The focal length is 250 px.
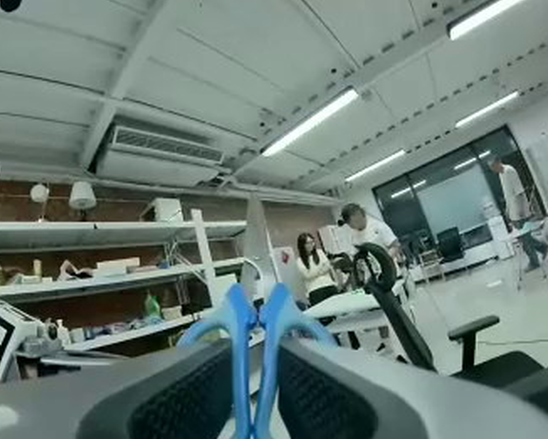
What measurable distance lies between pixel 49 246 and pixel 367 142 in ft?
15.54

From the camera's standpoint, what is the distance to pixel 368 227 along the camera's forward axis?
254.1cm

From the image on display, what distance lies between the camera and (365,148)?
171.27 inches

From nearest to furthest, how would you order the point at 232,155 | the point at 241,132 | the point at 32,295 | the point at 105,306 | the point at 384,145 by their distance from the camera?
the point at 32,295, the point at 105,306, the point at 241,132, the point at 232,155, the point at 384,145

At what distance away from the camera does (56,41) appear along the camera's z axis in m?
1.13

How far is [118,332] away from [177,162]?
5.823 ft

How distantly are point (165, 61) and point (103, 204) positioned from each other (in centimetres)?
163.4

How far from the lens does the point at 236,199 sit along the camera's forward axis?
4020 millimetres

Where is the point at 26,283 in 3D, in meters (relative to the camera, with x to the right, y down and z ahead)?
(-1.601, 0.427, 1.193)

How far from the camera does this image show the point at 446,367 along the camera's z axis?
1.75m

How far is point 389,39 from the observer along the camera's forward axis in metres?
2.08

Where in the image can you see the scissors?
(256, 377)

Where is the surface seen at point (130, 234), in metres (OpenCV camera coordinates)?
(-1.279, 0.139, 2.054)

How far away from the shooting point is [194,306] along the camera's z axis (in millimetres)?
2181

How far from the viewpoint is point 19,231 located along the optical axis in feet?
4.15

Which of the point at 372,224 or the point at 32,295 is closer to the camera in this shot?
the point at 32,295

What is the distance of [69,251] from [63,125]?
119.1 centimetres

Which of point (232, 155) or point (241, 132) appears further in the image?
point (232, 155)
